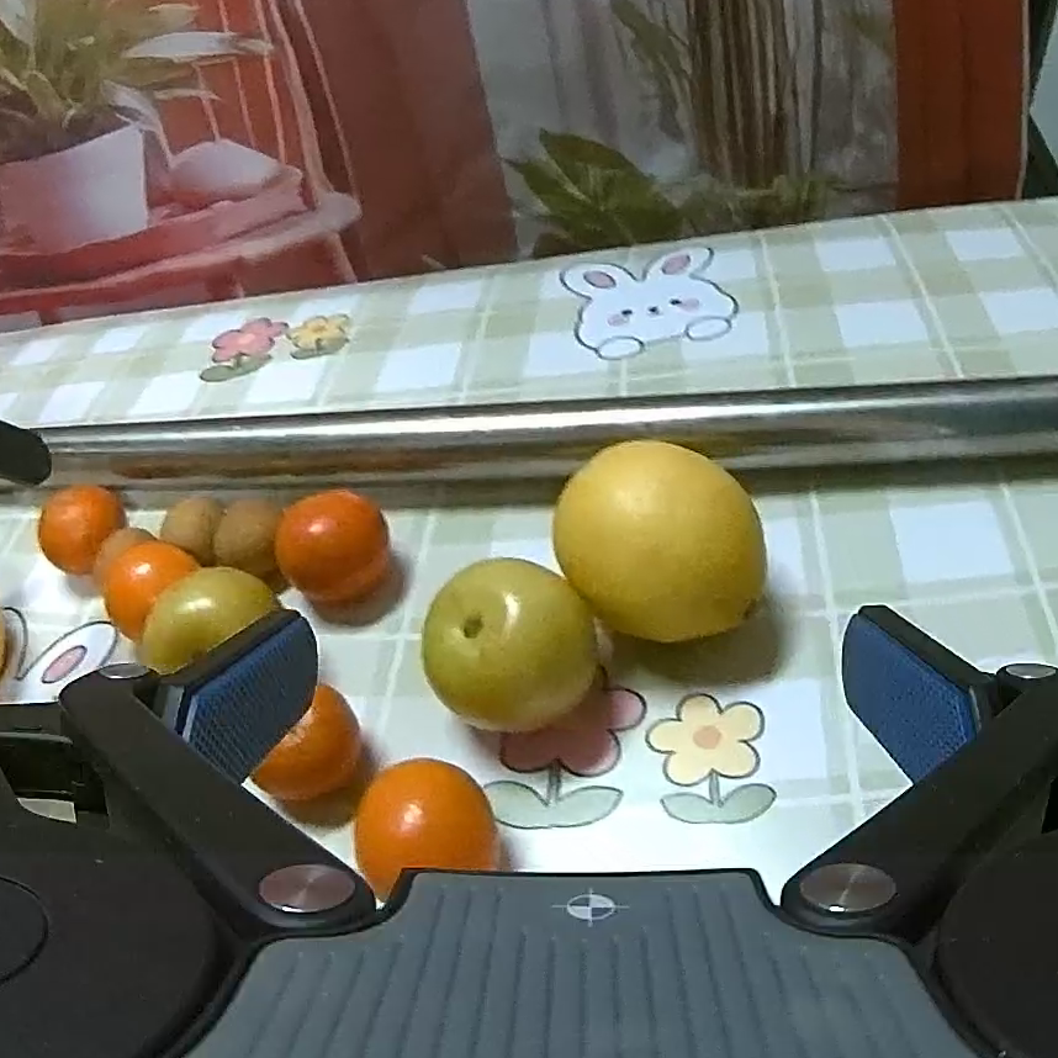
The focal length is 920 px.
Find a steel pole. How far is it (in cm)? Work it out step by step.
Pixel: (747, 422)
Endpoints: (822, 388), (827, 467)
Span in the image = sqrt((827 - 822)^2 + (467 - 388)^2) = 79 px
Real span: about 2.7 cm
Distance = focal length * real span / span in the image = 920 * 2.7 / 79 = 31.4 cm
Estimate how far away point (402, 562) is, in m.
0.319
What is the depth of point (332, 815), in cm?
24.0
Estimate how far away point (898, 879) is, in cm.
5.8
